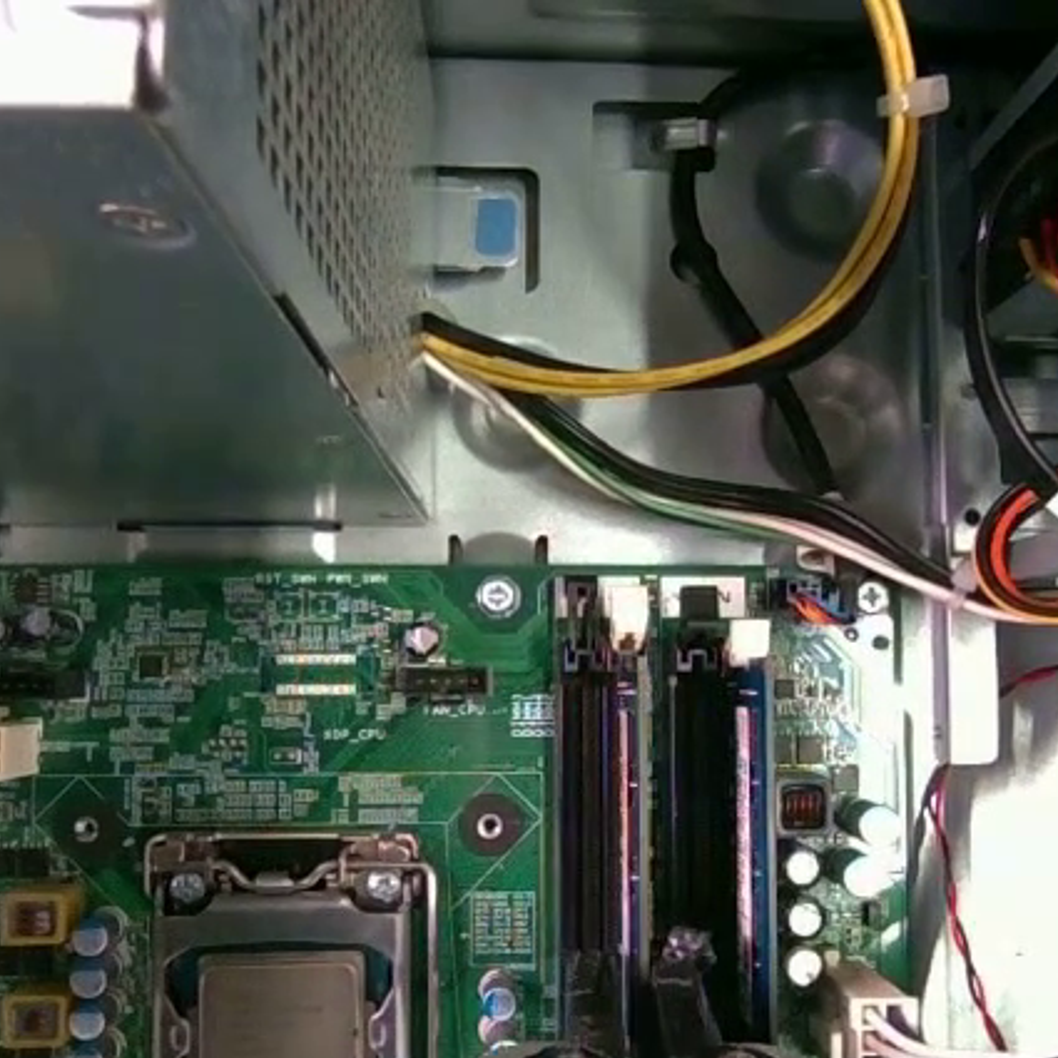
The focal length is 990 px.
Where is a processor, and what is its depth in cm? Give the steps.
Pixel: (282, 1031)
Edge pixels: (195, 1044), (366, 1041)
Size in pixels = √((366 - 195)² + (1044 - 1041)²) = 171 px
Actual size ≈ 3.1 cm
Depth = focal length × actual size / size in pixels = 990 × 3.1 / 171 = 17.9 cm
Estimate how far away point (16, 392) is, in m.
0.100
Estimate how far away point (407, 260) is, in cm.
15.5
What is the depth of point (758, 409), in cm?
20.5
